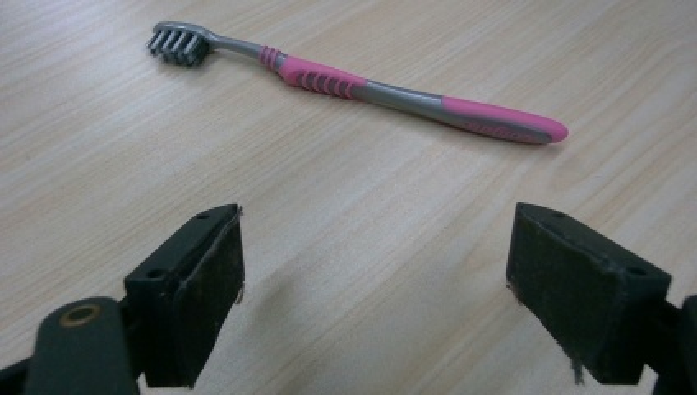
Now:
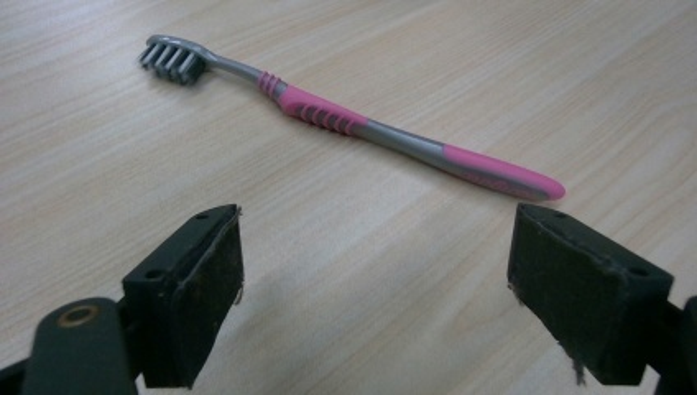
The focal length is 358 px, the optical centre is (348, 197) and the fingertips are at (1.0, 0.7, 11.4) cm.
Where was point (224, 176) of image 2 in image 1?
[233, 146]
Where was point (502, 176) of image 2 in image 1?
[503, 122]
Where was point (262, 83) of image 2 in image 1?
[263, 56]
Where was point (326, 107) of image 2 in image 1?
[325, 72]
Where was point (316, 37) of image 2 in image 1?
[313, 12]
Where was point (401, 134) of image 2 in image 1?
[400, 91]
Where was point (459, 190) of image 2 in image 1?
[461, 141]
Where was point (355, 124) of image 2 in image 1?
[355, 85]
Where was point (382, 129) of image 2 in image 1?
[380, 87]
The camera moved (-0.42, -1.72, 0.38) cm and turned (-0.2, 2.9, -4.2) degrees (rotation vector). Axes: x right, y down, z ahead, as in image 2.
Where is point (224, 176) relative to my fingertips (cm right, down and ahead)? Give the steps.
Match in image 1: (233, 146)
Lens distortion: small
Corrected for the turn = (233, 146) rotated by (0.2, -2.9, 4.2) degrees = (217, 135)
Parallax in y = 135 - 176 = -41 px
Pixels from centre = 135 - 197 = -62 px
Depth = (focal length * move down - pixels from centre * move ahead) / parallax = (358 * (-1.72) - (-62) * 0.38) / (-41) = (-615.76 - (-23.56)) / (-41) = -592.2 / (-41) = 14.4 cm
Right of the camera = (x - centre x) * depth / focal length = (224 - 348) * 14.4 / 358 = -5.0 cm
Down from the camera = (y - centre y) * depth / focal length = (176 - 197) * 14.4 / 358 = -0.8 cm
Offset = (right, down, depth) - fingertips = (-5.0, -0.8, 14.4) - (1.0, 0.7, 11.4) = (-6.0, -1.5, 3.0) cm
Would closing now pinch that exact spot? no
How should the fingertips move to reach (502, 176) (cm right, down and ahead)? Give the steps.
Match in image 1: (503, 122)
Lens distortion: small
Corrected for the turn = (503, 122) rotated by (0.2, -2.9, 4.2) degrees = (487, 133)
Parallax in y = 133 - 176 = -43 px
Pixels from centre = 133 - 197 = -64 px
Depth = (focal length * move down - pixels from centre * move ahead) / parallax = (358 * (-1.72) - (-64) * 0.38) / (-43) = (-615.76 - (-24.32)) / (-43) = -591.44 / (-43) = 13.8 cm
Right of the camera = (x - centre x) * depth / focal length = (502 - 348) * 13.8 / 358 = 5.9 cm
Down from the camera = (y - centre y) * depth / focal length = (176 - 197) * 13.8 / 358 = -0.8 cm
Offset = (right, down, depth) - fingertips = (5.9, -0.8, 13.8) - (1.0, 0.7, 11.4) = (4.9, -1.5, 2.4) cm
Would closing now pinch that exact spot? no
